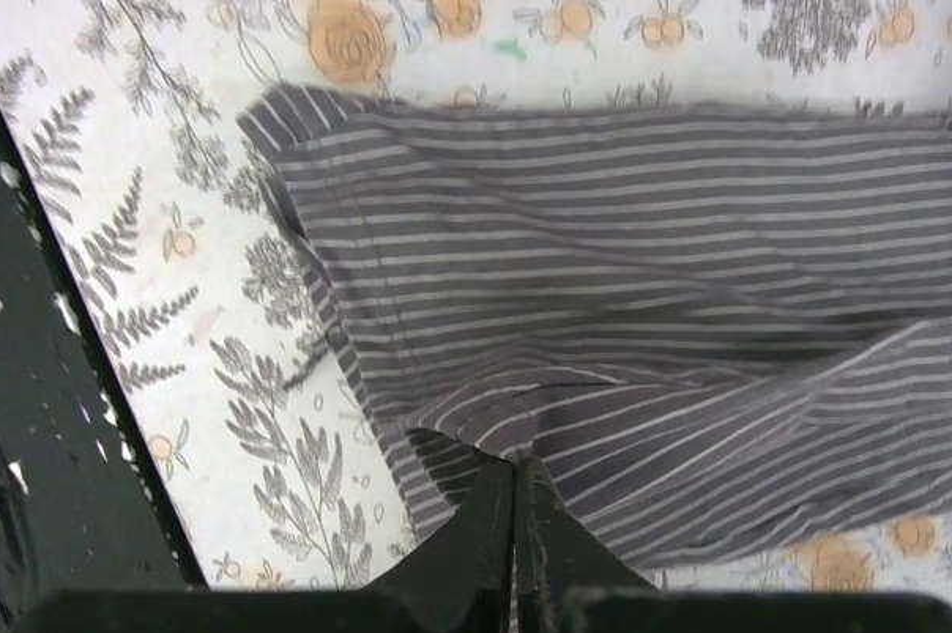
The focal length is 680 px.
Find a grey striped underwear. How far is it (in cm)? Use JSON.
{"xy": [700, 299], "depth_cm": 26.5}
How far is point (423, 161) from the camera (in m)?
0.236
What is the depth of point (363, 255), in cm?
23.6
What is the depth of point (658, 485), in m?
0.260
